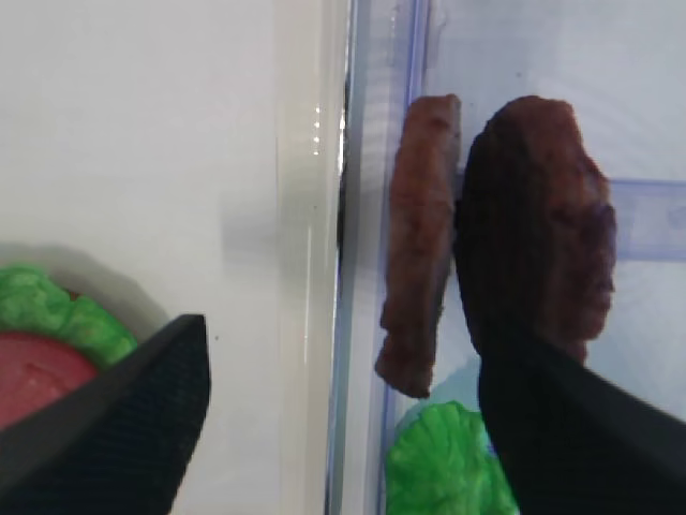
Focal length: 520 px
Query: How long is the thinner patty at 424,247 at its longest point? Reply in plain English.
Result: Estimated 83 millimetres.
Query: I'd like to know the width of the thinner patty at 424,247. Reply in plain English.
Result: The thinner patty at 424,247: about 15 millimetres.
